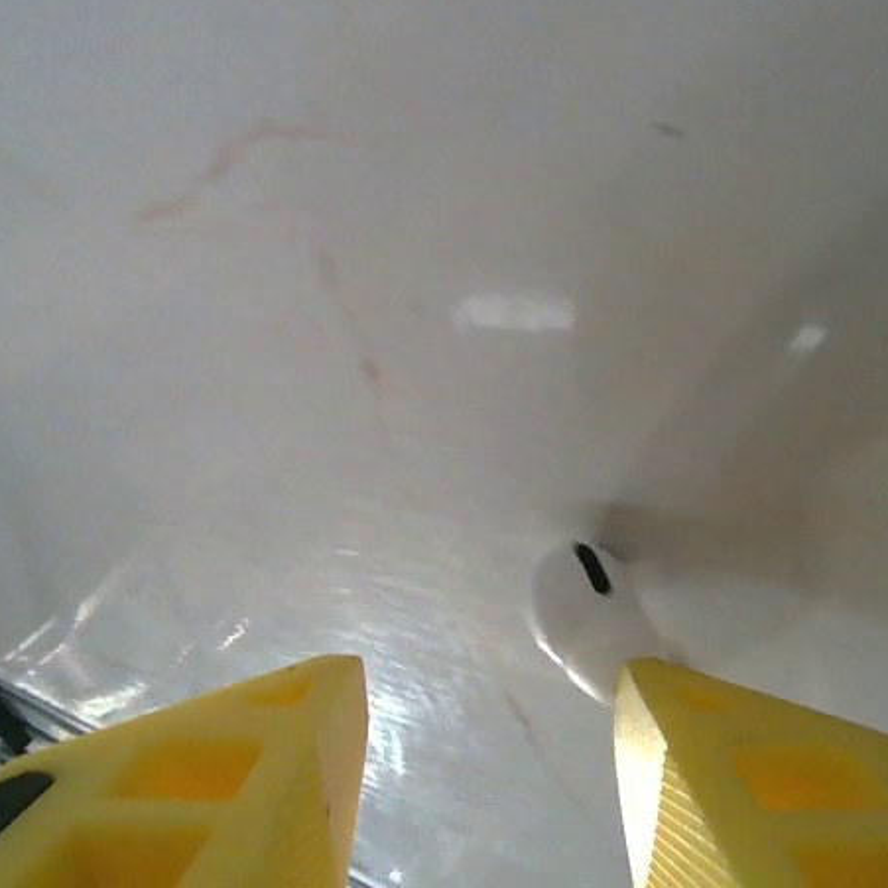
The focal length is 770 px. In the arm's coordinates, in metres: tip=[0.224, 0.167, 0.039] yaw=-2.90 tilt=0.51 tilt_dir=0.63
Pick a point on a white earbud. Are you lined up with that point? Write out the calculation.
White earbud: at (591, 627)
Spot straight below the gripper: (568, 561)
Error right in the image ≈ 0.006 m
Error up in the image ≈ -0.007 m
Image right, in the arm's axes = (cos(yaw), sin(yaw)) = (cos(-2.90), sin(-2.90)) = (-0.971, -0.239)
Image up, in the arm's axes = (-sin(yaw), cos(yaw)) = (0.239, -0.971)
Move = error right · image right + error up · image up = 0.006 · (-0.971, -0.239) + (-0.007) · (0.239, -0.971) = (-0.007, 0.005) m
New position = tip + move = (0.224, 0.167) + (-0.007, 0.005) = (0.217, 0.172) m
Distance to move = √((-0.007)² + 0.005²) = 0.009 m
Lined up (within 0.02 m)? 0.009 < 0.02, so yes
